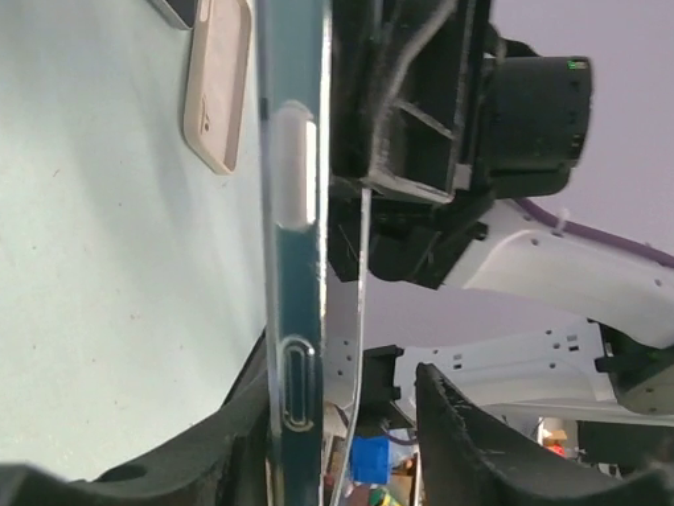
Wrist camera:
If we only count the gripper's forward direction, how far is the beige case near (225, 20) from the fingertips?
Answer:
Approx. 0.347m
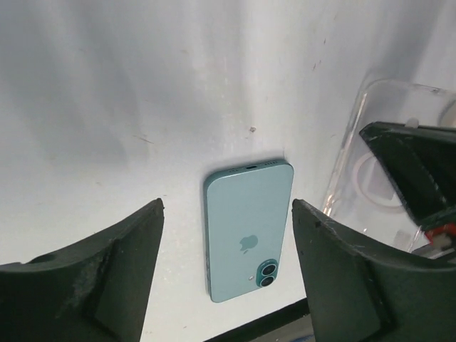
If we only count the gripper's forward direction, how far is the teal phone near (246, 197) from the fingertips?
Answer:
Approx. 0.045m
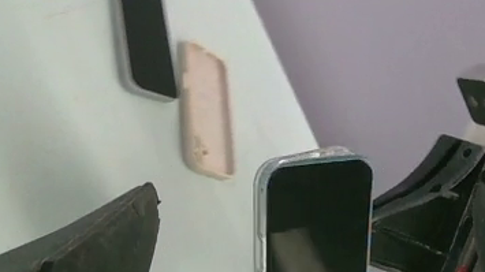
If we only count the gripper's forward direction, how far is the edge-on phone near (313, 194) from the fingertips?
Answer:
Approx. 0.090m
